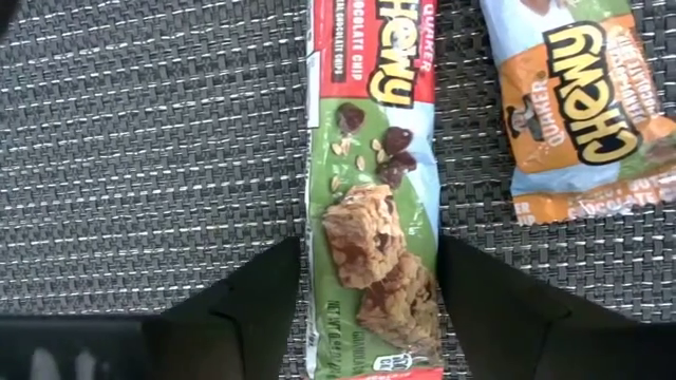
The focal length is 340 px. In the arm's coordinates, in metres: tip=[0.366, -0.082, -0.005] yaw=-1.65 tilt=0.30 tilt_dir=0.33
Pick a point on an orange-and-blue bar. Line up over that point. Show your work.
Orange-and-blue bar: pixel (586, 106)
Going straight down, the gripper lands at: (372, 253)
Gap right in the picture ≈ 0.051 m
Gap up in the picture ≈ 0.041 m
Picture right, in the arm's axes = (cos(yaw), sin(yaw)) = (cos(-1.65), sin(-1.65)) = (-0.079, -0.997)
Picture up, in the arm's axes = (-sin(yaw), cos(yaw)) = (0.997, -0.079)
Move = gap right × picture right + gap up × picture up = 0.051 × (-0.079, -0.997) + 0.041 × (0.997, -0.079) = (0.037, -0.054) m
Goal = tip + move = (0.366, -0.082) + (0.037, -0.054) = (0.403, -0.136) m
Length of the move = √(0.037² + (-0.054)²) = 0.065 m
Lined up before moving (within 0.02 m)? 0.065 ≥ 0.02, so no
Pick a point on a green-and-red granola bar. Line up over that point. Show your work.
Green-and-red granola bar: pixel (372, 201)
Going straight down, the gripper lands at: (372, 253)
Gap right in the picture ≈ 0.001 m
Gap up in the picture ≈ 0.018 m
Picture right, in the arm's axes = (cos(yaw), sin(yaw)) = (cos(-1.65), sin(-1.65)) = (-0.079, -0.997)
Picture up, in the arm's axes = (-sin(yaw), cos(yaw)) = (0.997, -0.079)
Move = gap right × picture right + gap up × picture up = 0.001 × (-0.079, -0.997) + 0.018 × (0.997, -0.079) = (0.018, -0.002) m
Goal = tip + move = (0.366, -0.082) + (0.018, -0.002) = (0.384, -0.084) m
Length of the move = √(0.018² + (-0.002)²) = 0.018 m
Lined up before moving (within 0.02 m)? 0.018 < 0.02, so yes
